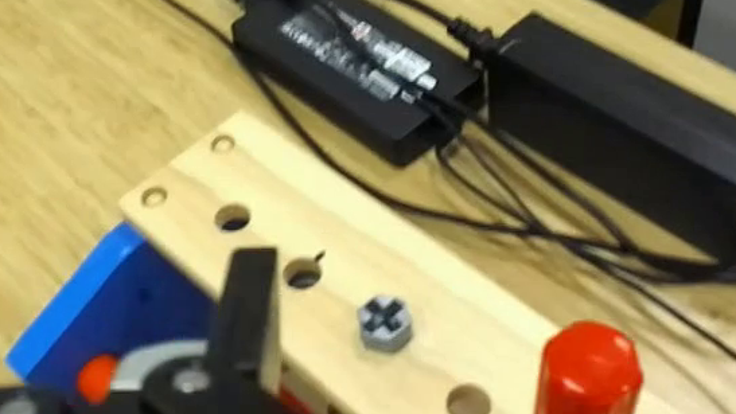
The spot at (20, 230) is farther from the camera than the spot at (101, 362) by 13.9 centimetres.
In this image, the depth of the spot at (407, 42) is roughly 57.9 centimetres.
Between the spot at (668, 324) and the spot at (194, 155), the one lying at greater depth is the spot at (668, 324).
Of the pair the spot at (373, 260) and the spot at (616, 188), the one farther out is the spot at (616, 188).
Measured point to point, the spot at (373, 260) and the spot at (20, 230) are 26.6 centimetres apart.
